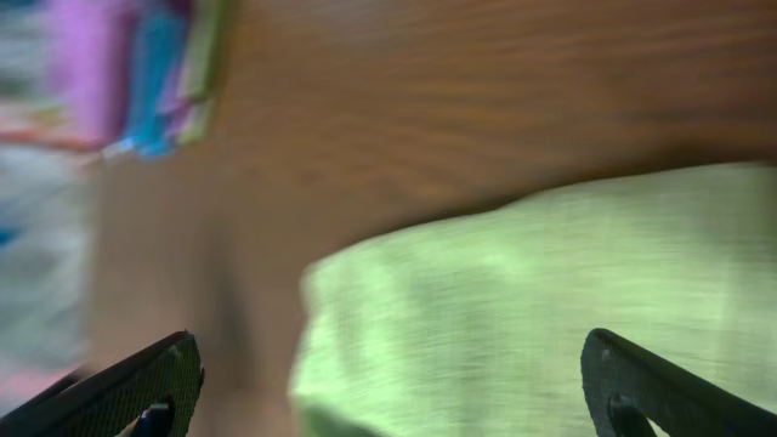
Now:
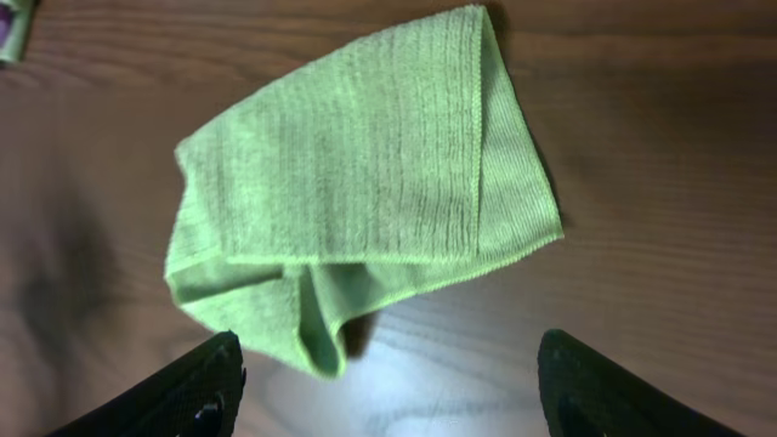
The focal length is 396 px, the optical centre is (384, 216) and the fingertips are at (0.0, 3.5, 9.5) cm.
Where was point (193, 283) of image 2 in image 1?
[317, 407]
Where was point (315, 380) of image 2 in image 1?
out of view
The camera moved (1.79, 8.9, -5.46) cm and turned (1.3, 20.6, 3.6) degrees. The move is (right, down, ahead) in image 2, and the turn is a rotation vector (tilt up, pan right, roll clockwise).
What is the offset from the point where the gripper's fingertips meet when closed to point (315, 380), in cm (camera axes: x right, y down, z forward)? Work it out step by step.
In image 1: out of view, so can't triangulate
Estimated depth: about 26.8 cm
Right of the camera: about -4.8 cm
Down from the camera: about 11.2 cm
Offset = (right, down, depth) - fingertips = (-4.8, 11.2, 26.8) - (0.0, 3.5, 9.5) = (-4.8, 7.7, 17.3) cm
Would the fingertips close on that exact spot? no
